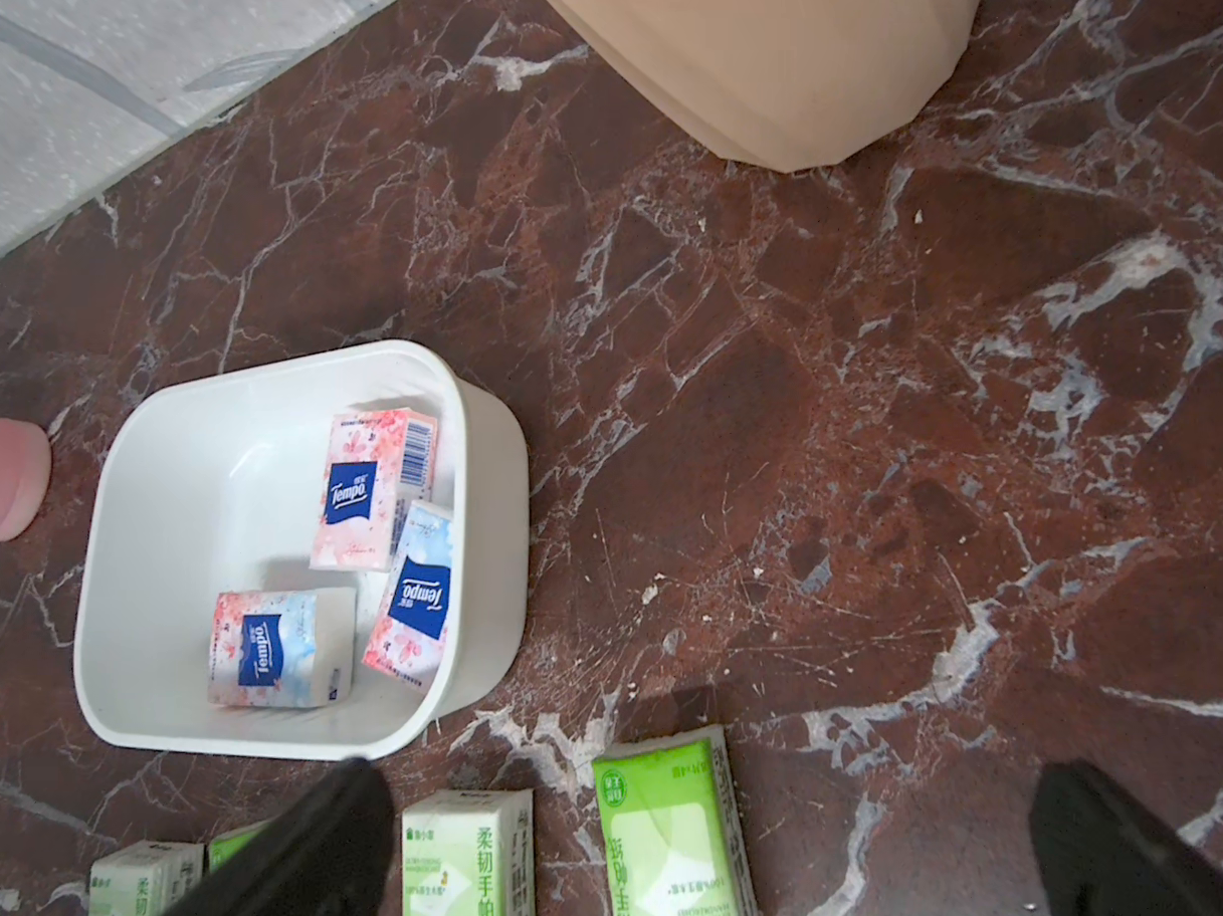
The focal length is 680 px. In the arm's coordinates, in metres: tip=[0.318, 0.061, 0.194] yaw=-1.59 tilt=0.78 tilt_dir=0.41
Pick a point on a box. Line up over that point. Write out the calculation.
Box: at (374, 487)
Spot straight below the gripper: (897, 651)
Gap right in the image: about -0.245 m
Gap up in the image: about 0.063 m
Image right, in the arm's axes = (cos(yaw), sin(yaw)) = (cos(-1.59), sin(-1.59)) = (-0.019, -1.000)
Image up, in the arm's axes = (-sin(yaw), cos(yaw)) = (1.000, -0.019)
Move = gap right * image right + gap up * image up = -0.245 * (-0.019, -1.000) + 0.063 * (1.000, -0.019) = (0.068, 0.244) m
Goal = tip + move = (0.318, 0.061) + (0.068, 0.244) = (0.386, 0.305) m
Distance to move = sqrt(0.068^2 + 0.244^2) = 0.253 m
Lined up before the move (within 0.02 m)? 0.253 >= 0.02, so no
